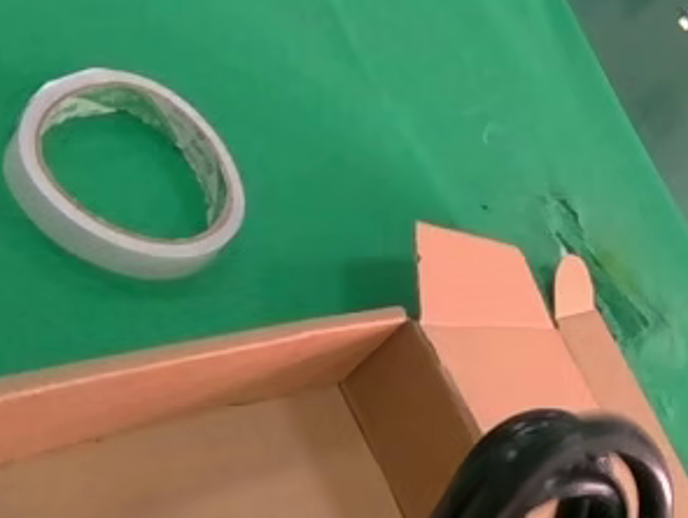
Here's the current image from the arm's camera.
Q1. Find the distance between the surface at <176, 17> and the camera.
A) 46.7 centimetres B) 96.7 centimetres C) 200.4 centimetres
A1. A)

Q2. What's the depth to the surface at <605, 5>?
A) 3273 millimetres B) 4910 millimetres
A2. A)

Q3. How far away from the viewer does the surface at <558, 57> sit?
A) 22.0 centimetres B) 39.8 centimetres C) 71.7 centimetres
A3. C)

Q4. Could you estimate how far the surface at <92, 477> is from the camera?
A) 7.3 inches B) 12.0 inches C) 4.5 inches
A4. B)

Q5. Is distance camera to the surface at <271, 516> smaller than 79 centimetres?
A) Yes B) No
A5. A)

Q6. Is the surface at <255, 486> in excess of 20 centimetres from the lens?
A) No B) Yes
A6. B)

